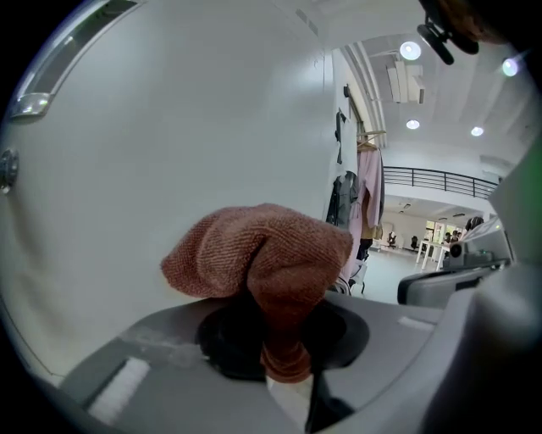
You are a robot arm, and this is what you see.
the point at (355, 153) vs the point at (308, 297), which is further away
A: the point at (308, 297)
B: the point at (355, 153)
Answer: B
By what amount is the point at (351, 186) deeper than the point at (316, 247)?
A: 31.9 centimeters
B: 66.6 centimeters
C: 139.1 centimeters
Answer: B
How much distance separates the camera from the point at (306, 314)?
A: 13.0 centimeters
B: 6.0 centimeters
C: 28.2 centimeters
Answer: B
